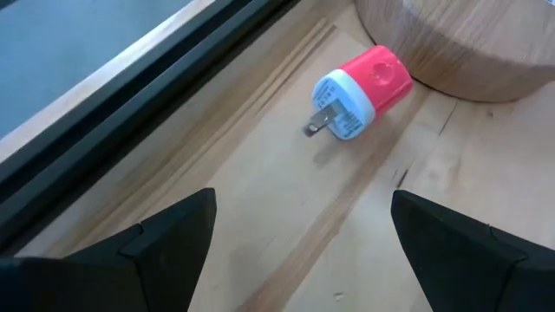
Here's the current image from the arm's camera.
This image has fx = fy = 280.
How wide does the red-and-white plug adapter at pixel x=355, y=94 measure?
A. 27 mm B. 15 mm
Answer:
A
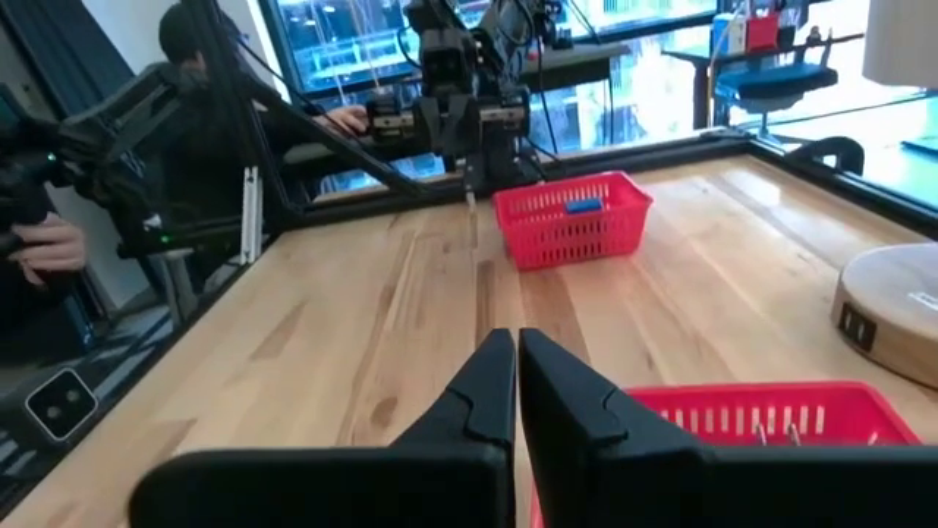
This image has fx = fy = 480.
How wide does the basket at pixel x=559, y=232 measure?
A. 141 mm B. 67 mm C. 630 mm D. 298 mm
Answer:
A
